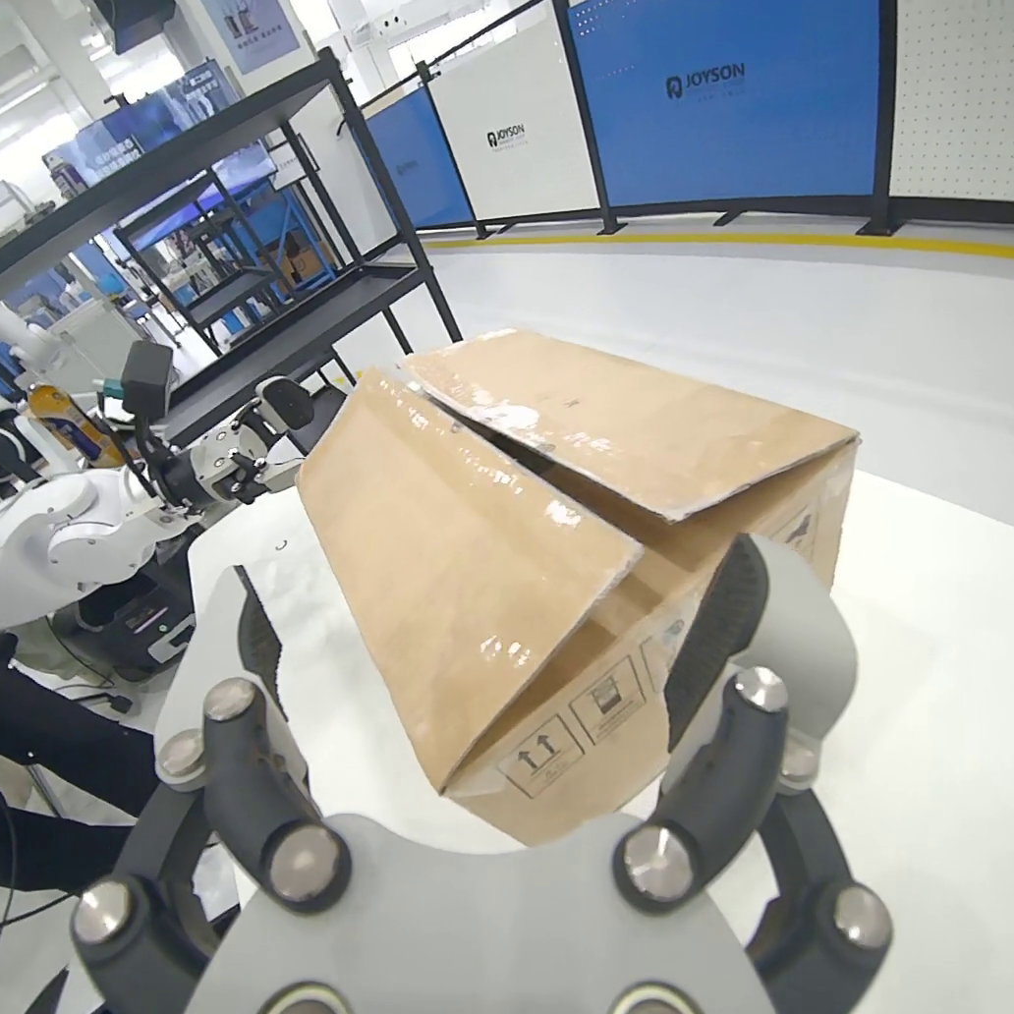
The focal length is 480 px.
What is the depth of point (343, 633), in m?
0.49
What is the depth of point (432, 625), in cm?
21.9
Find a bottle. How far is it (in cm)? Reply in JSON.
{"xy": [49, 405], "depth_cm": 72.9}
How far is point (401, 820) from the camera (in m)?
0.34
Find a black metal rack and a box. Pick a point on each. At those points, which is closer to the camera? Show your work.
Black metal rack: at (294, 344), depth ~ 88.8 cm
Box: at (525, 513), depth ~ 21.4 cm
Depths: 21.4 < 88.8
Closer to the camera: box
